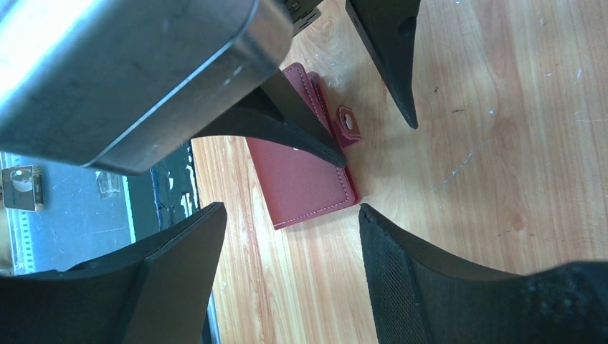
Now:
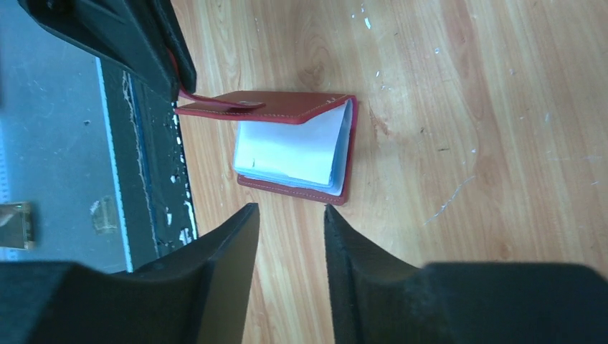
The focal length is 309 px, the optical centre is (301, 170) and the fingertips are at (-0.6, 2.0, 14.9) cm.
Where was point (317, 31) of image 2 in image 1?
out of view
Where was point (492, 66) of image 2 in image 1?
[520, 15]
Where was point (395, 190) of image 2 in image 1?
[403, 155]
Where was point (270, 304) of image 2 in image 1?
[268, 271]
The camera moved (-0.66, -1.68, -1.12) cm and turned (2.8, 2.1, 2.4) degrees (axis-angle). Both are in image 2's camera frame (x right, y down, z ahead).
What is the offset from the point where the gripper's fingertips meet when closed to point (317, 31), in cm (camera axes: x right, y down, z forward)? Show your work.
Same point in image 1: out of view, so can't triangulate
Estimated depth ~ 24.1 cm
Right of the camera = (x - centre x) * depth / focal length = (317 - 301) * 24.1 / 309 = 1.2 cm
Down from the camera = (y - centre y) * depth / focal length = (31 - 170) * 24.1 / 309 = -10.8 cm
Offset = (right, down, depth) - fingertips = (1.2, -10.8, 24.1) - (-0.6, 2.0, 14.9) = (1.8, -12.8, 9.2) cm
If I closed now, would that point be between the fingertips? no
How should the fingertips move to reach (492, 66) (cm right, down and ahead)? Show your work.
Same point in image 1: (520, 15)
Lens distortion: small
Corrected for the turn = (520, 15) rotated by (-2.8, -2.1, -2.4) degrees = (493, 29)
Parallax in y = 29 - 66 = -37 px
Pixels from centre = 29 - 170 = -141 px
Depth = (focal length * move down - pixels from centre * move ahead) / parallax = (309 * (-1.68) - (-141) * (-1.12)) / (-37) = (-519.12 - 157.92) / (-37) = -677.04 / (-37) = 18.3 cm
Right of the camera ~ 11.5 cm
Down from the camera ~ -6.2 cm
Offset = (right, down, depth) - fingertips = (11.5, -6.2, 18.3) - (-0.6, 2.0, 14.9) = (12.1, -8.2, 3.4) cm
If I closed now, would that point be between the fingertips? no
